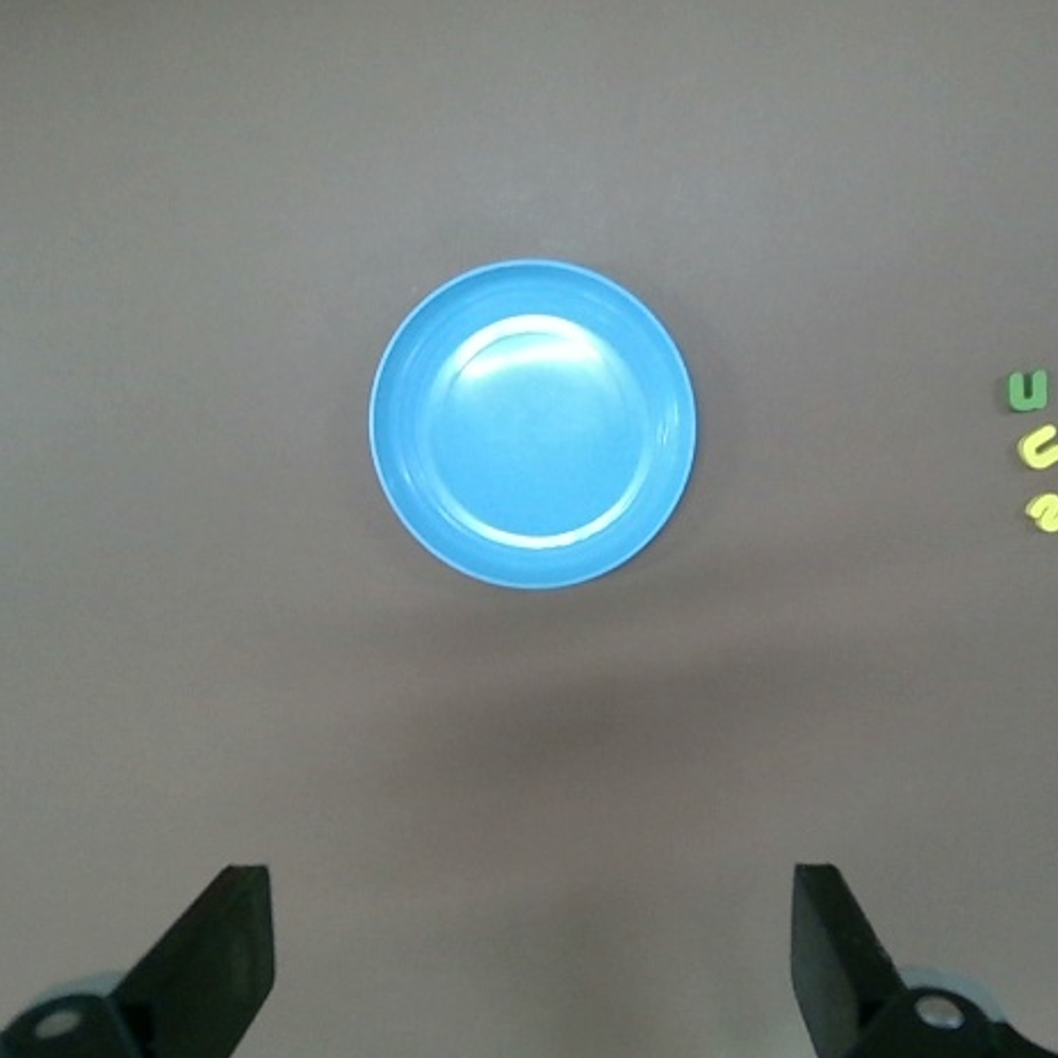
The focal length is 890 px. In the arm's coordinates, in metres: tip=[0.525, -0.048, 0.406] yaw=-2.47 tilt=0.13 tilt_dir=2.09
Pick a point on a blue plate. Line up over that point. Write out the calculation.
Blue plate: pixel (530, 397)
Spot straight below the gripper: (587, 508)
Gap right in the image ≈ -0.034 m
Gap up in the image ≈ 0.069 m
Image right, in the arm's axes = (cos(yaw), sin(yaw)) = (cos(-2.47), sin(-2.47)) = (-0.783, -0.622)
Image up, in the arm's axes = (-sin(yaw), cos(yaw)) = (0.622, -0.783)
Move = gap right × image right + gap up × image up = -0.034 × (-0.783, -0.622) + 0.069 × (0.622, -0.783) = (0.070, -0.033) m
New position = tip + move = (0.525, -0.048) + (0.070, -0.033) = (0.595, -0.081) m
Distance to move = √(0.070² + (-0.033)²) = 0.077 m
Lined up before the move (within 0.02 m)? 0.077 ≥ 0.02, so no
